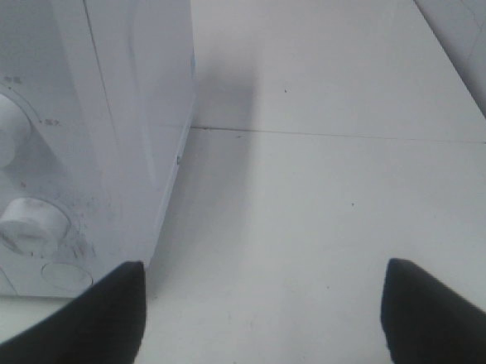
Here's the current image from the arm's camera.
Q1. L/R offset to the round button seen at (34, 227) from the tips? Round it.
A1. Left by 13 centimeters

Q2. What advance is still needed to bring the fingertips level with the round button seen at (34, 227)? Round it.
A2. 12 centimeters

